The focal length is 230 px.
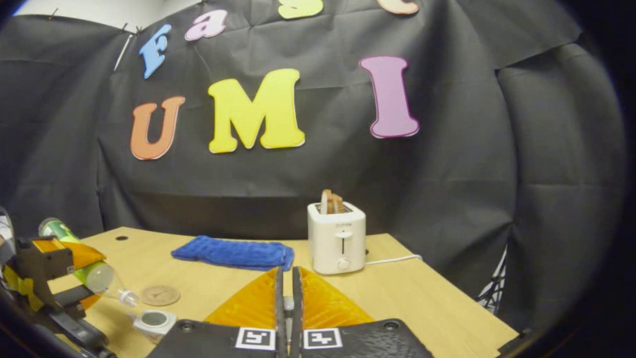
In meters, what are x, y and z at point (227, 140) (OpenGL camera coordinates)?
(-0.311, 0.152, -0.728)

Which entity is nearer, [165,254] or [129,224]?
[165,254]

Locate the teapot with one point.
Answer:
(154, 321)

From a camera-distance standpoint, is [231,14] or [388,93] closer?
[388,93]

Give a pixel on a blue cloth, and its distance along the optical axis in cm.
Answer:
(235,255), 55.9 cm

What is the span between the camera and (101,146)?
2.506 ft

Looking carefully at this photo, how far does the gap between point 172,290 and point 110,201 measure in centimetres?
85.3

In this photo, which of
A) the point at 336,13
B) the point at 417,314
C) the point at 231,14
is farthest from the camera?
the point at 231,14

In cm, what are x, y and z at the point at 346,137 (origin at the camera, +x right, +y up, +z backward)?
(8.6, 13.8, -66.4)

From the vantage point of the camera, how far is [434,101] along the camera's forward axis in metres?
0.597

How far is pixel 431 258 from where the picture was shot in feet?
2.041

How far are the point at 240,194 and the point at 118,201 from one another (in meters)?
0.723

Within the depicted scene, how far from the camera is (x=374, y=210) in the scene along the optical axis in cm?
69.9

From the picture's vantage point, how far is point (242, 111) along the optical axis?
2.383 feet

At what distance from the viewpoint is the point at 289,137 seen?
701 mm

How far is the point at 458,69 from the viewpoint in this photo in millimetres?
567

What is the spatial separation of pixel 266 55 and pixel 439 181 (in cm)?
78.3

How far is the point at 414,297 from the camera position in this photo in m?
0.337

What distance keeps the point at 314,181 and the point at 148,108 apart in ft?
2.779

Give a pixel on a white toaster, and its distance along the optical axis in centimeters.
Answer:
(335, 236), 46.4 centimeters
